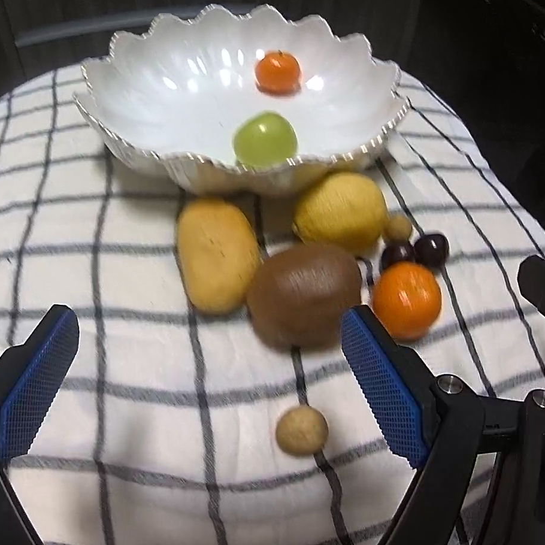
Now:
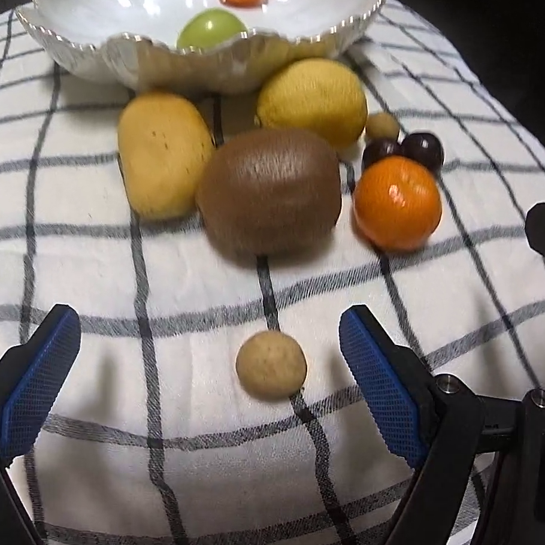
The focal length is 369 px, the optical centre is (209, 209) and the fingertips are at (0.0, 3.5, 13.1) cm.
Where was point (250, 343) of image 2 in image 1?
[287, 416]
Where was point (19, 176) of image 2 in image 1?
[82, 259]
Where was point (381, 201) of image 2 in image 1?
[393, 305]
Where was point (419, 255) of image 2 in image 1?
[420, 341]
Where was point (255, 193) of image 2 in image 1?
[297, 305]
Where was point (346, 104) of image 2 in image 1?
[370, 218]
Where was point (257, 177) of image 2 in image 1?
[299, 292]
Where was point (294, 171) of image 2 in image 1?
[327, 288]
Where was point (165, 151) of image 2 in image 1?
[221, 258]
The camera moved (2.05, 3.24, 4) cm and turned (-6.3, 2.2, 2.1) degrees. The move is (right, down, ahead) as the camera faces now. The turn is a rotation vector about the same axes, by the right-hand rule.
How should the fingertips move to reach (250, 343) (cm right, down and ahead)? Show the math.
Same point in image 1: (287, 416)
Lens distortion: too large to triangulate
Depth by eye ≈ 13.1 cm
Right of the camera ≈ 1.5 cm
Down from the camera ≈ 5.0 cm
Offset = (right, down, depth) − fingertips = (1.5, 5.0, 13.1) − (0.0, 3.5, 13.1) = (1.5, 1.5, 0.0) cm
Is that point where the fingertips would close? maybe
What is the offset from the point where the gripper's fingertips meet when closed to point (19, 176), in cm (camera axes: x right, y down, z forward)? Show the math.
Same point in image 1: (82, 259)
Lens distortion: too large to triangulate
Depth by eye ≈ 20.7 cm
Right of the camera ≈ -11.8 cm
Down from the camera ≈ -2.1 cm
Offset = (right, down, depth) − fingertips = (-11.8, -2.1, 20.7) − (0.0, 3.5, 13.1) = (-11.8, -5.6, 7.6) cm
Is that point where the fingertips would close? no
